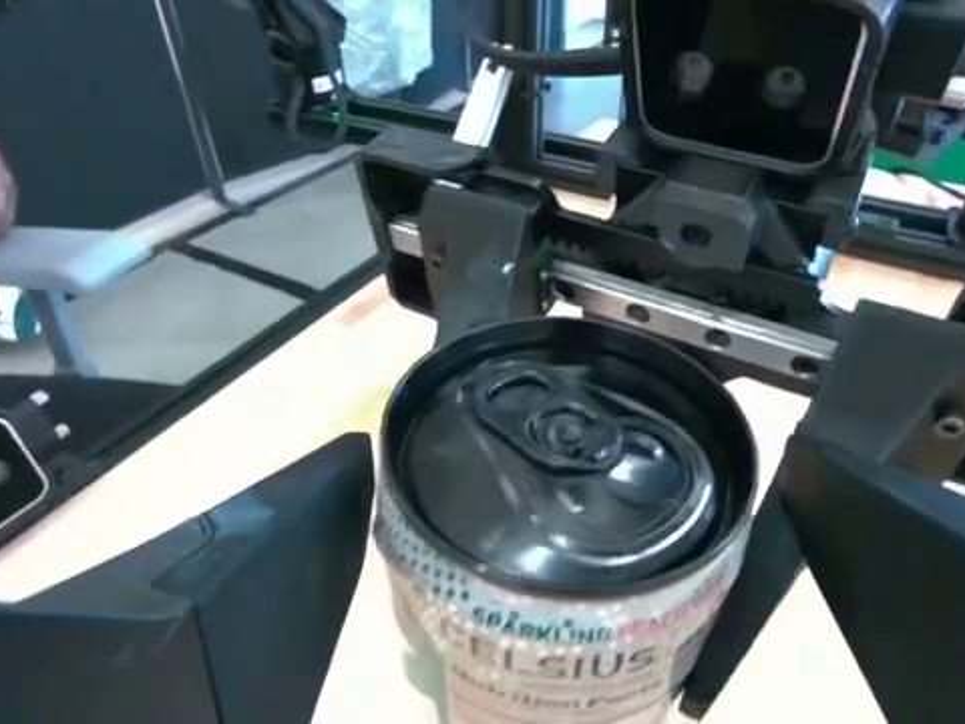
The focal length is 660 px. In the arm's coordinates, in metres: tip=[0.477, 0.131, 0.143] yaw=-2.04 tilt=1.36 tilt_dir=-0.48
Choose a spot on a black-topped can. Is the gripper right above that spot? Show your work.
Black-topped can: at (569, 445)
Going straight down, the gripper lands at: (596, 475)
Offset right in the picture ≈ -0.005 m
Offset up in the picture ≈ -0.006 m (measured in the arm's xy plane; from this camera angle, the point appears above the landing spot)
Picture right, in the arm's axes = (cos(yaw), sin(yaw)) = (cos(-2.04), sin(-2.04)) = (-0.452, -0.892)
Picture up, in the arm's axes = (-sin(yaw), cos(yaw)) = (0.892, -0.452)
Move = offset right × picture right + offset up × picture up = -0.005 × (-0.452, -0.892) + (-0.006) × (0.892, -0.452) = (-0.003, 0.007) m
Target = tip + move = (0.477, 0.131) + (-0.003, 0.007) = (0.474, 0.138) m
Length of the move = √((-0.003)² + 0.007²) = 0.008 m
Lined up (within 0.02 m)? 0.008 < 0.02, so yes
